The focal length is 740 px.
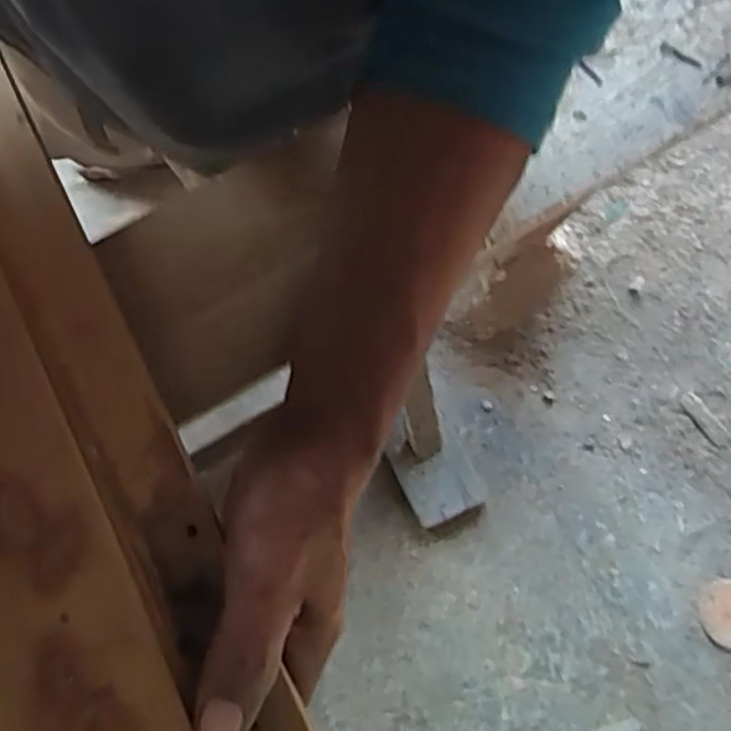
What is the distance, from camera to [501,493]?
48.30 inches

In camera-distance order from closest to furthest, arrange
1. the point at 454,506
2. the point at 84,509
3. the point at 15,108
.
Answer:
the point at 84,509
the point at 15,108
the point at 454,506

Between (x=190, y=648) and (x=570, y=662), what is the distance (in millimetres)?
1024

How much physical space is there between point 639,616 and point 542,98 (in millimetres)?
1095

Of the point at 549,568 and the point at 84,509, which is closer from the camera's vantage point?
the point at 84,509

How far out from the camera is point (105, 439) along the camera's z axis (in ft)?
1.009

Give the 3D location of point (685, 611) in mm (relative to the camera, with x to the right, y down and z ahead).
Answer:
(485, 369, 1230)

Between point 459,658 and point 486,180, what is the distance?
1002 millimetres

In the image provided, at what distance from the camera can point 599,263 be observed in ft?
4.107

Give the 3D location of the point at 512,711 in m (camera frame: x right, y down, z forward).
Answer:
(0.210, 0.505, 1.179)

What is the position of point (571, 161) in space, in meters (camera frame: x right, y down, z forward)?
(0.110, -0.112, 0.402)

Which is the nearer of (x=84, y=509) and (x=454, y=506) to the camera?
(x=84, y=509)

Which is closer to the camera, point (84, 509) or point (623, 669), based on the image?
point (84, 509)

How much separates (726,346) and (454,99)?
43.42 inches

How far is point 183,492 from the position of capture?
1.034ft

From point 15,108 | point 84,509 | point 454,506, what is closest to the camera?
point 84,509

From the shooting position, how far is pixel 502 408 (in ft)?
4.046

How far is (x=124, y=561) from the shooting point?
11.78 inches

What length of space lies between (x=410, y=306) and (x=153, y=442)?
12.5 cm

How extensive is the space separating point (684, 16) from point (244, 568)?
0.389 m

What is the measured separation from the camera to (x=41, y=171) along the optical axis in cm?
32.8

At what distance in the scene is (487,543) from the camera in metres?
1.206

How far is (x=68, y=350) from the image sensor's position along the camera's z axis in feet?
1.026
